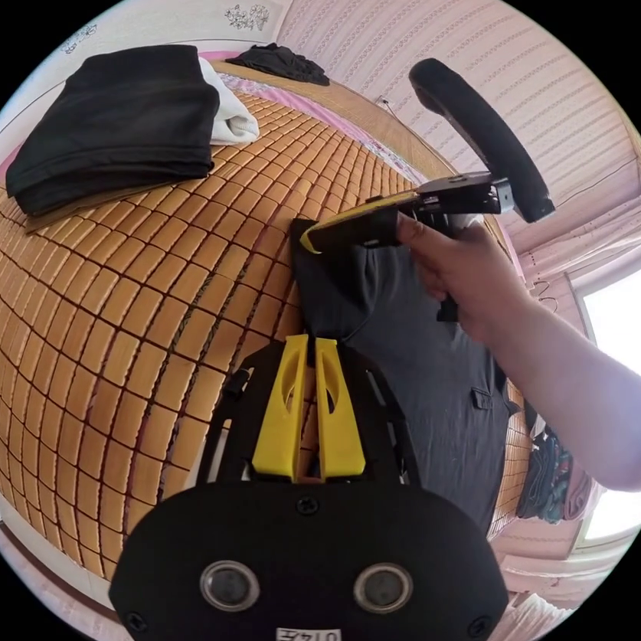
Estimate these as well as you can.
* **far object the point at (149,354) vs the point at (204,204):** The point at (204,204)
* **depth of the point at (288,160):** 25.9 centimeters
* **direct distance the point at (288,160)–the point at (175,255):** 21.8 centimeters
